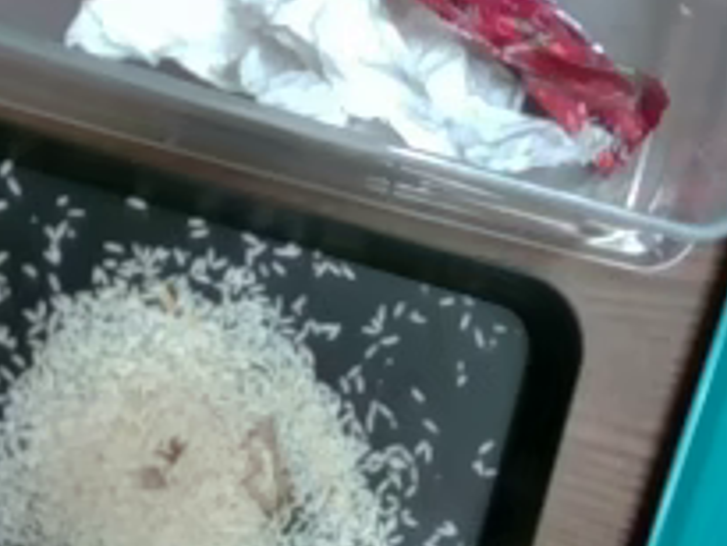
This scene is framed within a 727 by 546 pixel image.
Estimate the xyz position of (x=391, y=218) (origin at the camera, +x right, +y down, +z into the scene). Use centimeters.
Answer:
(1.1, -2.1, 43.9)

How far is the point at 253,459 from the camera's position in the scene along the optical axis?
42.8 centimetres

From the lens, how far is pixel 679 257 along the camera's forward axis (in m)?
0.447

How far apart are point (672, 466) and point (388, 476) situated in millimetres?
107

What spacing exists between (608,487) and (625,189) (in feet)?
0.374

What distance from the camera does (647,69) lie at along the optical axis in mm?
450

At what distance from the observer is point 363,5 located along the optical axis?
371 millimetres

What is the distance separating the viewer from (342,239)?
436 millimetres

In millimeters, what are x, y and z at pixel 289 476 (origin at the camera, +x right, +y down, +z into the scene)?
(-27, 75, 428)

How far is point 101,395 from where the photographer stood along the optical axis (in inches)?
16.72

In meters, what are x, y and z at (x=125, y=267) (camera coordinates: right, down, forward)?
(-0.087, -0.002, 0.429)

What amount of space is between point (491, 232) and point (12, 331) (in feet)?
0.596

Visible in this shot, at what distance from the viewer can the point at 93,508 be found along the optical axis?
1.385 feet

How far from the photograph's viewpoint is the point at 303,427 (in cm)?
43.0

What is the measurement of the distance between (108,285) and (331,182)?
0.299 ft

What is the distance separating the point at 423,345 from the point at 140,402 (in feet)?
0.350

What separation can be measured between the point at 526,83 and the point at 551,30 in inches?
0.87

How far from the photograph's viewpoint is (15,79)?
429 millimetres
